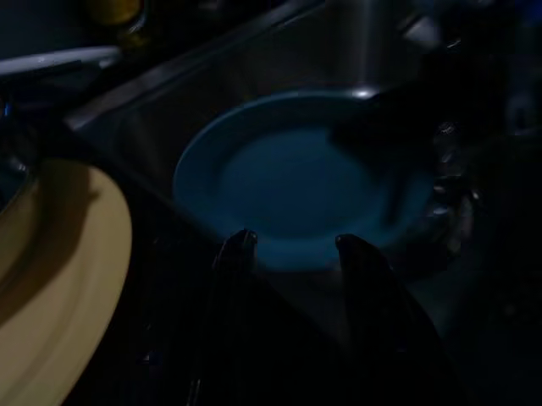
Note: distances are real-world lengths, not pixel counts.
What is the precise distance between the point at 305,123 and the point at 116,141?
186 millimetres

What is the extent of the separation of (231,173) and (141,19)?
1.003ft

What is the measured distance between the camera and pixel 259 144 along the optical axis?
0.232 meters

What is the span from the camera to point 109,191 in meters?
0.199

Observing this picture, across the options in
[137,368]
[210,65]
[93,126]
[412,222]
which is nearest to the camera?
[137,368]

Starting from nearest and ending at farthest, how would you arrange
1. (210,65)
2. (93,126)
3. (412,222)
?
(412,222) < (93,126) < (210,65)

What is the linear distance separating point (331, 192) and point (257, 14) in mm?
384

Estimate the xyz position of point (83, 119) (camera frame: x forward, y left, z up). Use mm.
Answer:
(312, 174, 72)

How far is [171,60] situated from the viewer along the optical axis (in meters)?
0.386

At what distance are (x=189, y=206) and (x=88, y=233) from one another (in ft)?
0.198

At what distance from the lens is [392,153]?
22.2 centimetres

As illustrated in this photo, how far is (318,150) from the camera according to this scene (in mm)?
233

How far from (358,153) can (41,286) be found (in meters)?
0.191

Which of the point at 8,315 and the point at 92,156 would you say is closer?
the point at 8,315

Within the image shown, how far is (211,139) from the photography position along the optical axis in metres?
0.226

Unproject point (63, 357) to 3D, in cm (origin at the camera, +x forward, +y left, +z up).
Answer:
(13.1, 8.1, -6.1)

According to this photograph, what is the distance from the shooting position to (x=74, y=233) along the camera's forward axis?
0.185 meters

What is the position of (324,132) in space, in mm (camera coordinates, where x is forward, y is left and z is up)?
(232, -33, 45)

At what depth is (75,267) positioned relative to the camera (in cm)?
16.7

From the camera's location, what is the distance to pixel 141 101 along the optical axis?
347 mm

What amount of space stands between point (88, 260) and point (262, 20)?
0.433 metres

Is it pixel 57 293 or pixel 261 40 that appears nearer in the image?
pixel 57 293
